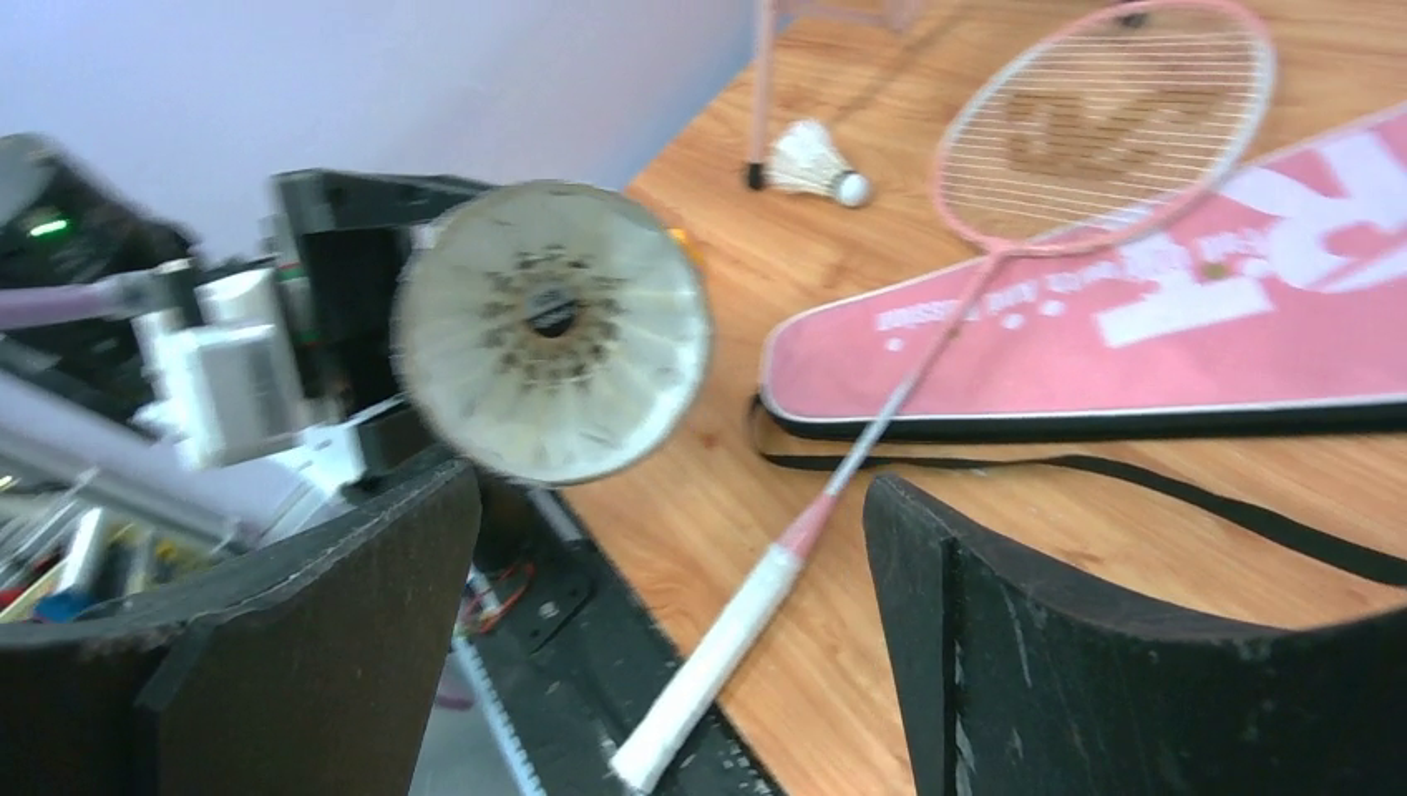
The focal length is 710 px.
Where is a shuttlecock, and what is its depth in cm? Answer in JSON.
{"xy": [808, 166], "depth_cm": 59.8}
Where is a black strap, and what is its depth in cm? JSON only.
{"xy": [1306, 543], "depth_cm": 33.5}
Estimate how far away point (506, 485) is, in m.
0.550
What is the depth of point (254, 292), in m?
0.237
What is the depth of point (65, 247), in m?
0.240
